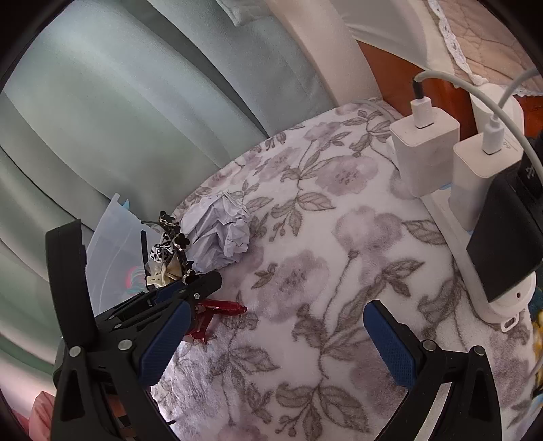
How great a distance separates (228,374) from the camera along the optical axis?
0.561 ft

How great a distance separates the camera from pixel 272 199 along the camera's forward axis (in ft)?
0.859

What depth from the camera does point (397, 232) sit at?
0.145 m

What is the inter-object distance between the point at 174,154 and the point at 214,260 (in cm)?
25.4

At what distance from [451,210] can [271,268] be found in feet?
0.553

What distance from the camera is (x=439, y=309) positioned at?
0.099m

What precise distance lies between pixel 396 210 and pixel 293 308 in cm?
12.1

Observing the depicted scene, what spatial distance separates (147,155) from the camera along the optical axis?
0.322m

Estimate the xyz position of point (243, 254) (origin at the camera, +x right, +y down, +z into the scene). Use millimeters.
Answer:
(-38, 18, 243)

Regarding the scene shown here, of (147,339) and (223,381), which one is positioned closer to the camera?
(147,339)

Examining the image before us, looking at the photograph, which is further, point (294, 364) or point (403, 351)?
point (294, 364)

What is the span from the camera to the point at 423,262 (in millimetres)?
121

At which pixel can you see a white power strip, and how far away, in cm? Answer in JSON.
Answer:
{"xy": [441, 204], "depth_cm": 10.8}

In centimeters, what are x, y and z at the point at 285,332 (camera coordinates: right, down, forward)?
(0.9, 7.9, 16.2)

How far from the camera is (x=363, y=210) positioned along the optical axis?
0.572ft

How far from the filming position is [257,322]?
0.605 ft
